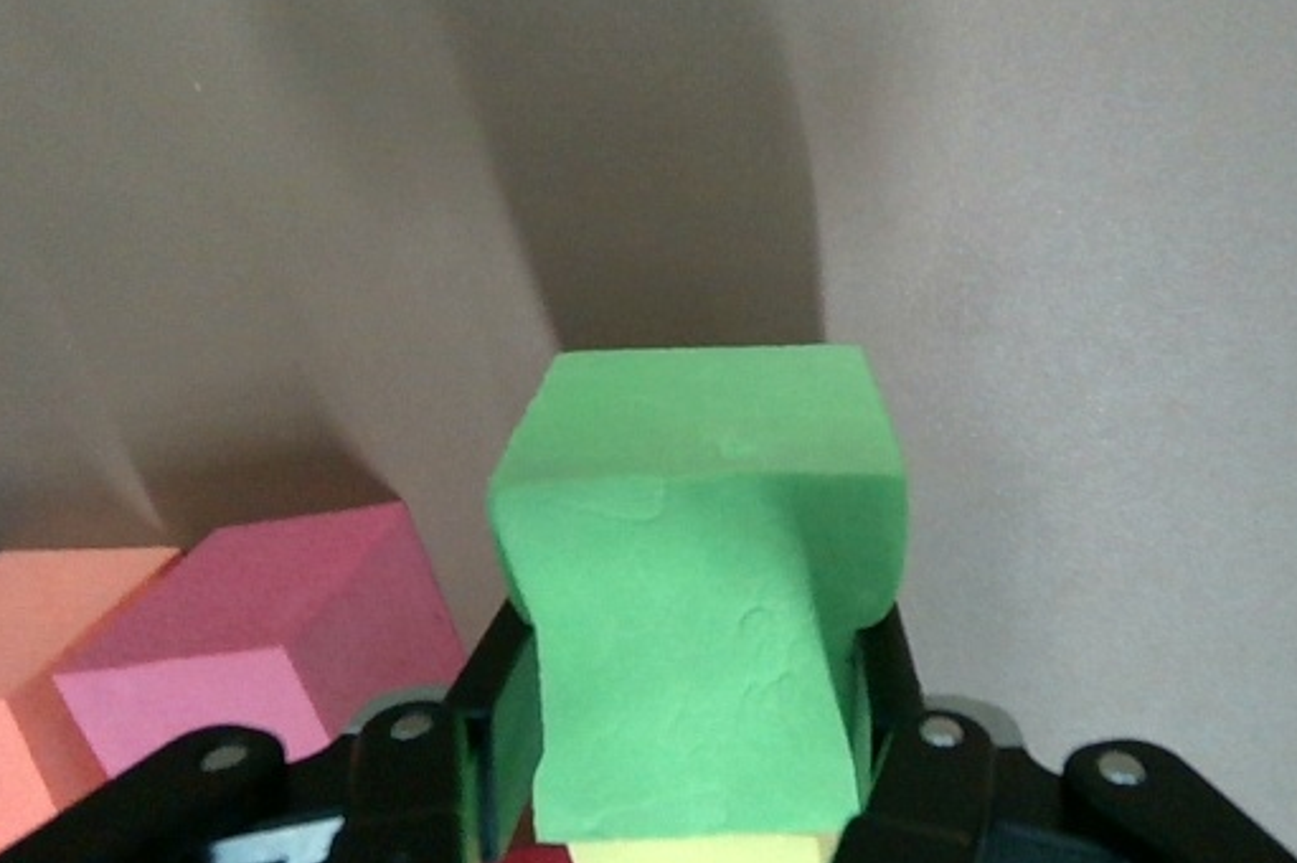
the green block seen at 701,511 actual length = 78 mm.
